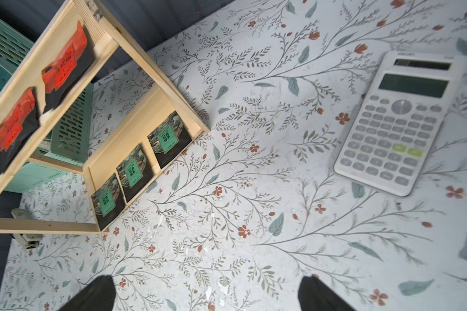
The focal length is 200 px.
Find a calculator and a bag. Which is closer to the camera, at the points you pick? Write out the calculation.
Calculator: pixel (397, 124), depth ≈ 24.4 cm
Bag: pixel (66, 69), depth ≈ 21.9 cm
Comparison: 21.9 < 24.4
Closer: bag
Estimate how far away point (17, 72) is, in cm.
30.1
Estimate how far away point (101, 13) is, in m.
0.187
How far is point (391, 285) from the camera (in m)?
0.220
